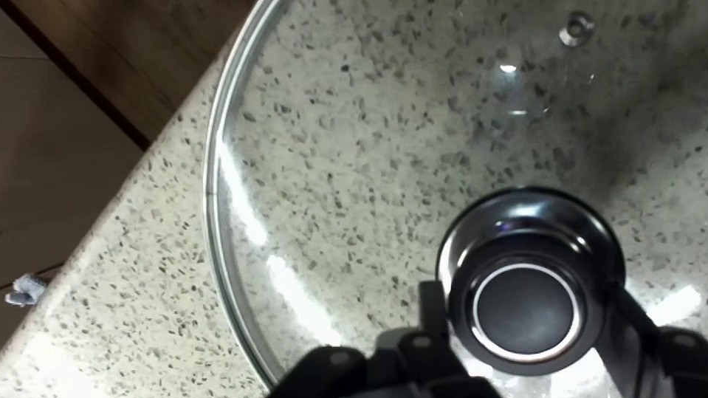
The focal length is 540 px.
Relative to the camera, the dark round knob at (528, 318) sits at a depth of 16.0 cm.
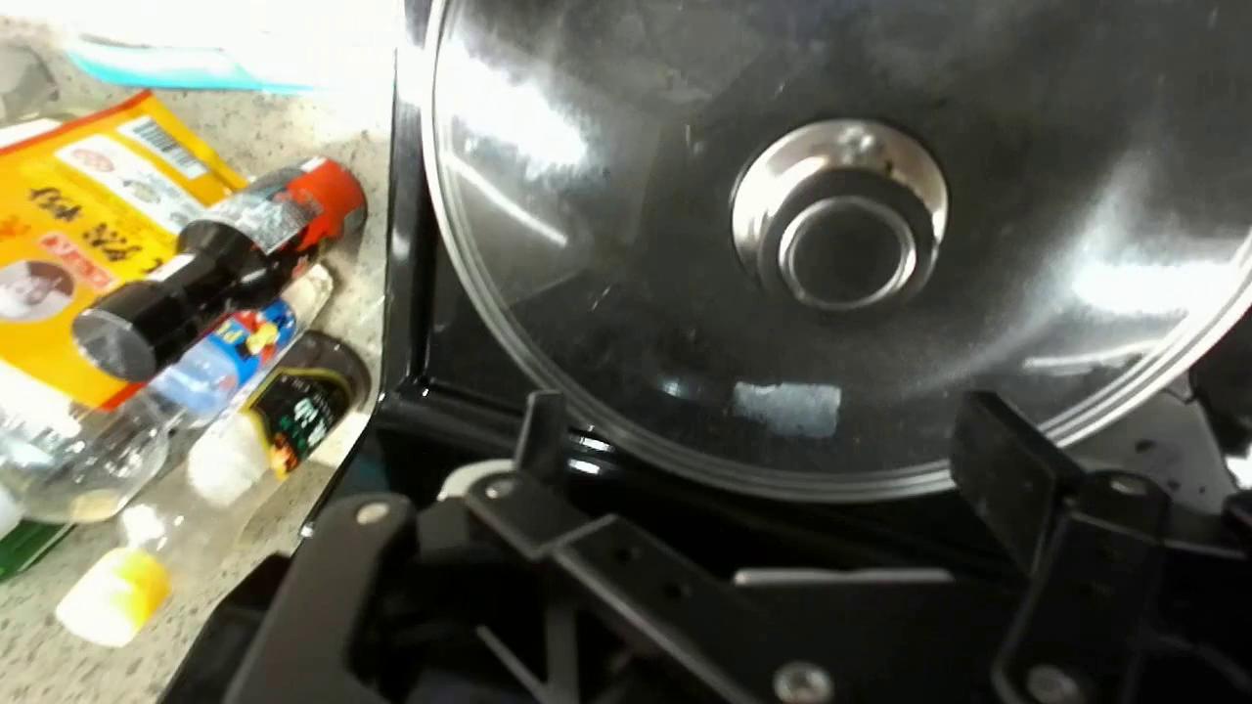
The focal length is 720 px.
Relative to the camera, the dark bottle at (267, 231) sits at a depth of 32.7 cm.
